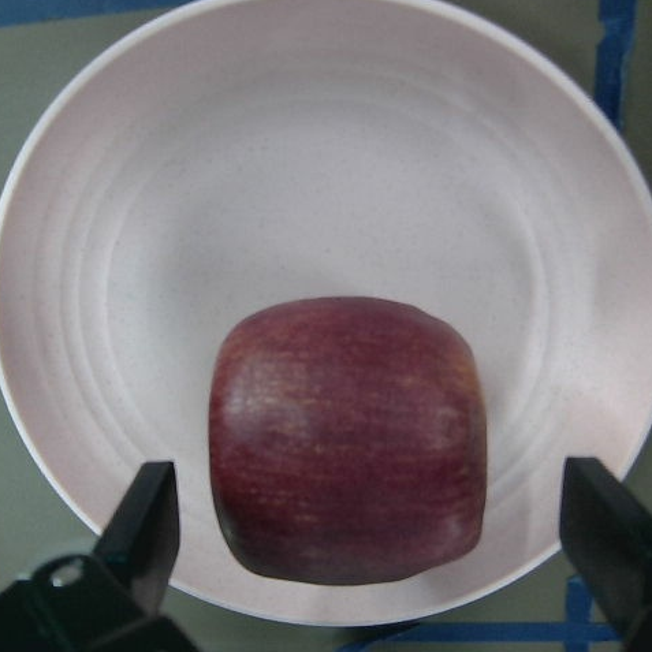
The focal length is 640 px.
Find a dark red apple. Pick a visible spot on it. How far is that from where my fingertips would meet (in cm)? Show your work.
Where the fingertips would meet: pixel (367, 476), depth ≈ 15.9 cm
Dark red apple: pixel (347, 418), depth ≈ 14.0 cm
Ahead = object depth − fingertip depth = 14.0 − 15.9 = -1.9 cm
Right of the fingertips ≈ -0.6 cm
Down from the fingertips ≈ -1.7 cm
Distance = √(ahead² + right² + down²) = √((-1.9)² + (-0.6)² + (-1.7)²) = 2.6 cm
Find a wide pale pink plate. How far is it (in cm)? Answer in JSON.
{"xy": [257, 153], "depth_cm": 18.9}
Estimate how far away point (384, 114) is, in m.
0.180
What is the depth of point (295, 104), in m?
0.181
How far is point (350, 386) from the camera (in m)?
0.142
